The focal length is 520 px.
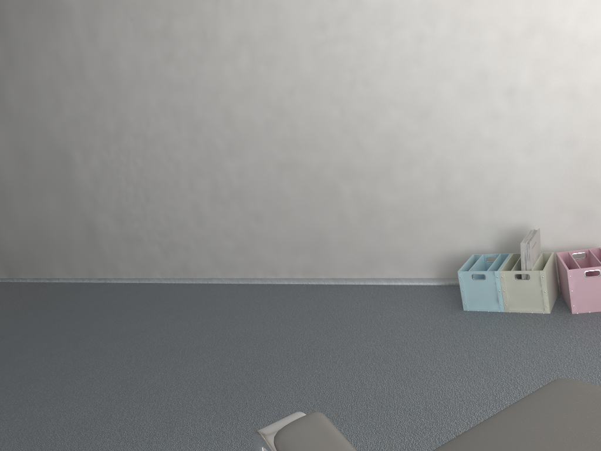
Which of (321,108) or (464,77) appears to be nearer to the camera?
(464,77)

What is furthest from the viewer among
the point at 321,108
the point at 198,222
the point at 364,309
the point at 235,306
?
the point at 198,222

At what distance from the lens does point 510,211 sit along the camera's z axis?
2.52 meters

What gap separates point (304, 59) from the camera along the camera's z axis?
2.91 m

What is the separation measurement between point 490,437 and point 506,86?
2026 mm

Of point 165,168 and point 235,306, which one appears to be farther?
point 165,168

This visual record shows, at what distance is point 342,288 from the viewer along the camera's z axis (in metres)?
3.10

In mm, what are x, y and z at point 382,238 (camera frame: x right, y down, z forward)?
(468, 75, 2952)

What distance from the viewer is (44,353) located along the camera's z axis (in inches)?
122

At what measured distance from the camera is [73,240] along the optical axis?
4747 mm

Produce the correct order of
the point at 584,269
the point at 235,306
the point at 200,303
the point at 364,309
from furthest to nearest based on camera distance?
the point at 200,303 > the point at 235,306 > the point at 364,309 > the point at 584,269

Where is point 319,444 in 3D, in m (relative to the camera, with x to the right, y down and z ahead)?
(0.01, 0.15, 0.37)

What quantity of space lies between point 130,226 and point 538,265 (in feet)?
10.2

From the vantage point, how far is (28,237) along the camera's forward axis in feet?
17.0

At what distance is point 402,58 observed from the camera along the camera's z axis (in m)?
2.60

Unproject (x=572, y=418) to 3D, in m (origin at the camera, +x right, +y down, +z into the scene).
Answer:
(0.36, 0.26, 0.69)

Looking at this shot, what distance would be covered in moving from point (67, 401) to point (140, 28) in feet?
8.00

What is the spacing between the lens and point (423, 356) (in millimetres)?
2078

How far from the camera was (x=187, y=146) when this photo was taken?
361 cm

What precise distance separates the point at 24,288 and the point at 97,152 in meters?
1.88

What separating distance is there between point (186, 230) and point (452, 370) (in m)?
2.43

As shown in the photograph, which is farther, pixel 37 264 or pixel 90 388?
pixel 37 264

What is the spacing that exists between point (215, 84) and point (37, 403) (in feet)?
6.76
